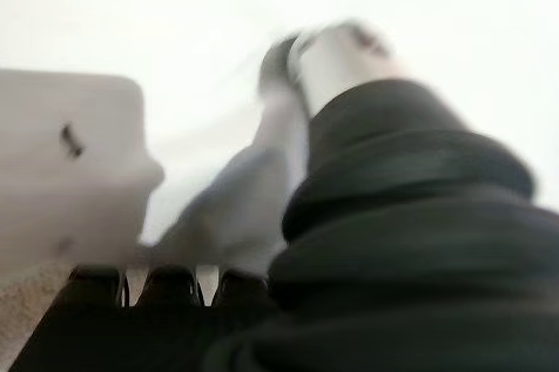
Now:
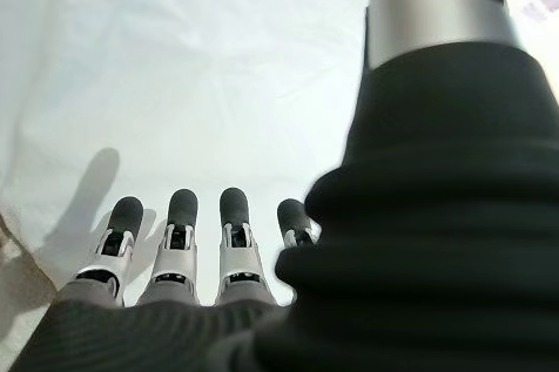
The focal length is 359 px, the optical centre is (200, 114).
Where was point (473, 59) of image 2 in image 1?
on the gripper
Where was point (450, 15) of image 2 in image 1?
moved
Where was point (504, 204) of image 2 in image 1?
on the gripper
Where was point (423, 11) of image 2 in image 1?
moved
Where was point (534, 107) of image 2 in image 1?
on the gripper
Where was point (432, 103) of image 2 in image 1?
on the gripper
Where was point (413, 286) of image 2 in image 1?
on the gripper
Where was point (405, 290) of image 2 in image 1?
on the gripper
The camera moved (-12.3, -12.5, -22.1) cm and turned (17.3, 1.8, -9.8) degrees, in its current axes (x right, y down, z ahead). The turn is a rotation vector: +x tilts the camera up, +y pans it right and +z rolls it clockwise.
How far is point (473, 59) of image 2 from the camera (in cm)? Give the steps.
In image 1: it moves with the camera, so can't triangulate
Depth by eye ≈ 5.3 cm
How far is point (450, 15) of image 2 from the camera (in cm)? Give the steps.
In image 1: it moved, so can't triangulate
Depth by eye ≈ 5.8 cm
